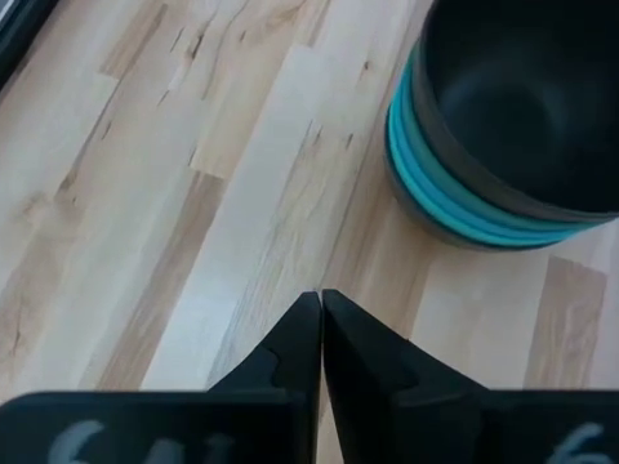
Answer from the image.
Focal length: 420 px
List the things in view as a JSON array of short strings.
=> ["stack of bowls", "wooden surface", "black gripper fingers", "dark object at the top left corner"]
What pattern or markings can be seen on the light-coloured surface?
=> It has wood grain in strips of different shades, with small dark streaks.
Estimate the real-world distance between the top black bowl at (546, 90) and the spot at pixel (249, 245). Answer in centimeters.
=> 24.1 cm
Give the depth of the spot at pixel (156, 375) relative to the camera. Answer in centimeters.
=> 29.7 cm
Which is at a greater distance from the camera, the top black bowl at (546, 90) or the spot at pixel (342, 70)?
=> the spot at pixel (342, 70)
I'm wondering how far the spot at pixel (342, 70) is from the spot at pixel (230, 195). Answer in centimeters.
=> 15.6 cm
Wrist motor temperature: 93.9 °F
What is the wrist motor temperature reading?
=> 93.9 °F
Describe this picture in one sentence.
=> A black two-fingered gripper points over a light wooden surface, with a stack of black and teal bowls at the upper right.
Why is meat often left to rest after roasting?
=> Resting helps the meat keep more of its juices when it is cut.
